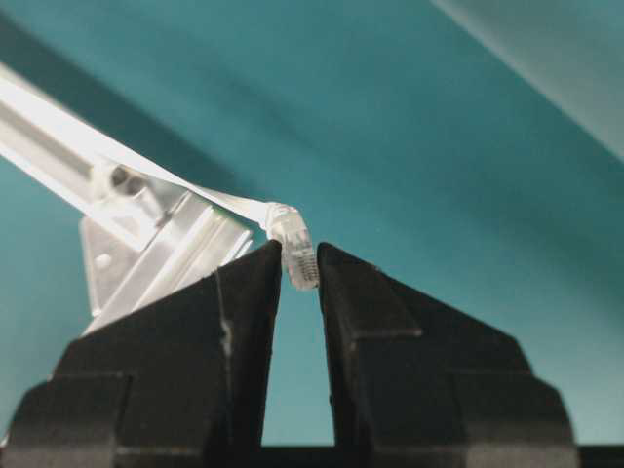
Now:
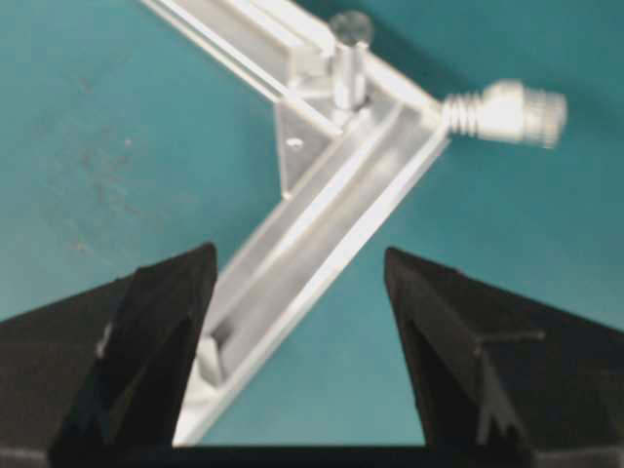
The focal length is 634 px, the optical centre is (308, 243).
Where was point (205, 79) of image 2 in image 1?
[12, 193]
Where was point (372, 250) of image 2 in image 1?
hidden
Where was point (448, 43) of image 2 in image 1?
[244, 145]
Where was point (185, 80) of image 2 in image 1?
out of view
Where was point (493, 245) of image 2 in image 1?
[300, 330]
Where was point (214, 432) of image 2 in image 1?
out of view
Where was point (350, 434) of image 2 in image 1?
out of view
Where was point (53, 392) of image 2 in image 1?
on the gripper
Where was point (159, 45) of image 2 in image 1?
out of view
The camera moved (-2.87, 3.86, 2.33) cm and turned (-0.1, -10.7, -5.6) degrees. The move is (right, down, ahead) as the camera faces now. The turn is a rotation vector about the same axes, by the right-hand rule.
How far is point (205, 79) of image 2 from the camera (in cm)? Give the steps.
Same point in image 1: (12, 193)
Lens distortion: small
With the camera's turn undone = (12, 193) rotated by (0.1, 10.7, 5.6) degrees = (152, 174)
Parallax in y = 174 - 79 = 95 px
Pixels from centre = 174 - 243 = -69 px
Depth = (focal length · move down - pixels from centre · move ahead) / parallax = (634 · 3.86 - (-69) · 2.33) / 95 = (2447.24 - (-160.77)) / 95 = 2608.01 / 95 = 27.5 cm
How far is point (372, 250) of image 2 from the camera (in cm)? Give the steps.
Same point in image 1: hidden, so can't triangulate
Depth by eye ≈ 25.4 cm
